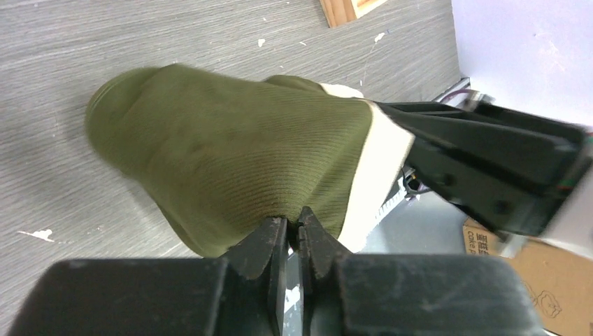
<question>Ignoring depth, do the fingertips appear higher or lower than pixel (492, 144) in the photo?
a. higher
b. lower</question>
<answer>b. lower</answer>
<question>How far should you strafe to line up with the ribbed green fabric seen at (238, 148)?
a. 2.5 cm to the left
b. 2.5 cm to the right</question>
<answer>a. 2.5 cm to the left</answer>
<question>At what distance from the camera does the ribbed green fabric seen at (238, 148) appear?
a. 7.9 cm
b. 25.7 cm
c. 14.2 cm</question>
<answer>c. 14.2 cm</answer>
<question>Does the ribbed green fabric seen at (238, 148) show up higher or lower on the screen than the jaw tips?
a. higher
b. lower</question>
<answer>a. higher</answer>
